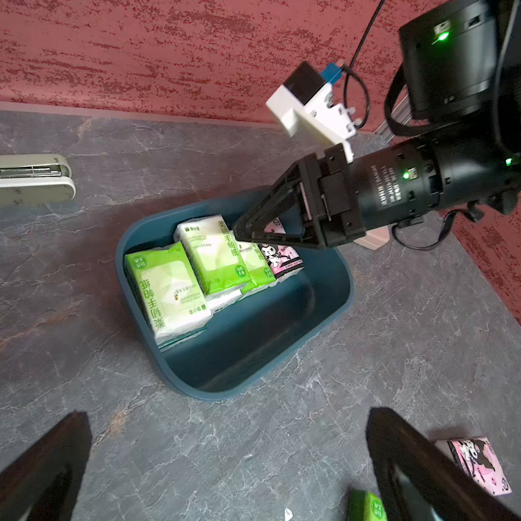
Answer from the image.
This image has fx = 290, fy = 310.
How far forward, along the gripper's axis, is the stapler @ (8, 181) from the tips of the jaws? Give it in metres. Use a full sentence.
Projected onto the approach axis, the distance from the fingertips to the stapler @ (8, 181) comes to 0.213 metres.

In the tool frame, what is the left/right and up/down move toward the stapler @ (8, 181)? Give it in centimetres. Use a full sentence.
To line the gripper up with the stapler @ (8, 181) in its own frame, it should move 20.7 centimetres to the left and 2.5 centimetres up.

